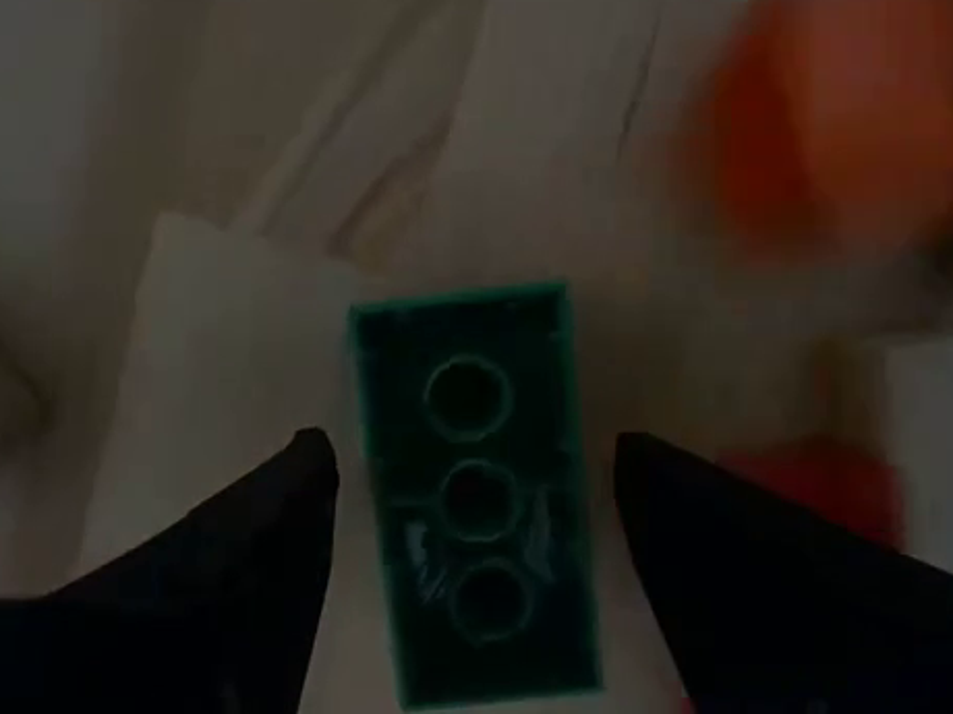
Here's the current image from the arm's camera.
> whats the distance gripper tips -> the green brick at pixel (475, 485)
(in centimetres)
~0.7 centimeters.
